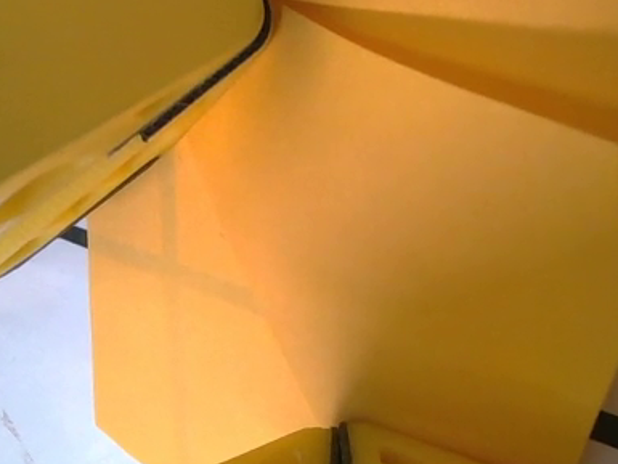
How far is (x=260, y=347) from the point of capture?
10.2 centimetres

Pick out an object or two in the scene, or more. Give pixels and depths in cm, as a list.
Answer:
- paper [458,235]: 7.5 cm

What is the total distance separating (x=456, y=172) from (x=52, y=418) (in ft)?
0.422

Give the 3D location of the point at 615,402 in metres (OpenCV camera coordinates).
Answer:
(0.033, 0.019, 0.068)

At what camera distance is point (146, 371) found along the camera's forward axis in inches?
4.92

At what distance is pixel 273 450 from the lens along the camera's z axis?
8.1 cm

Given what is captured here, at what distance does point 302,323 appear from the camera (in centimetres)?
9.4

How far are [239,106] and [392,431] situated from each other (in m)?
0.050

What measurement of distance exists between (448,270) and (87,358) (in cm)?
9.3

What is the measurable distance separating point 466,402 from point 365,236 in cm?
2.5

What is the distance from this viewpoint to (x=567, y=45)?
0.062m

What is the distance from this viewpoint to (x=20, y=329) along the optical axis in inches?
6.19

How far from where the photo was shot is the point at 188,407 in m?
0.119

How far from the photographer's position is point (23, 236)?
81mm

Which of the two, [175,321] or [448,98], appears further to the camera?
[175,321]

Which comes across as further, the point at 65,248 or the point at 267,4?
the point at 65,248

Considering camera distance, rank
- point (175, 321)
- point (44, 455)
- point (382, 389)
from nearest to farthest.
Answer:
1. point (382, 389)
2. point (175, 321)
3. point (44, 455)

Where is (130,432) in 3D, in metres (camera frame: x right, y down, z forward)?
(-0.038, 0.042, 0.135)
